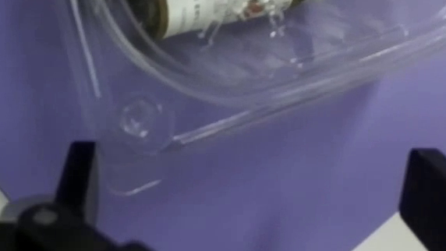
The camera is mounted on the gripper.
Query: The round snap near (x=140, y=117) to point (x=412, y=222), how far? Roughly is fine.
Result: Estimated: 11 cm.
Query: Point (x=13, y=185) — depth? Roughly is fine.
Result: I'd estimate 21 cm.
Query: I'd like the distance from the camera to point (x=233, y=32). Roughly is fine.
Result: It's roughly 23 cm from the lens.
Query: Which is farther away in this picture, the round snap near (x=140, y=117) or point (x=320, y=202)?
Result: That would be point (x=320, y=202).
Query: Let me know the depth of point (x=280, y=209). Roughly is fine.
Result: Roughly 27 cm.
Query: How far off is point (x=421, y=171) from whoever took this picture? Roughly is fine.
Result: 16 cm or so.
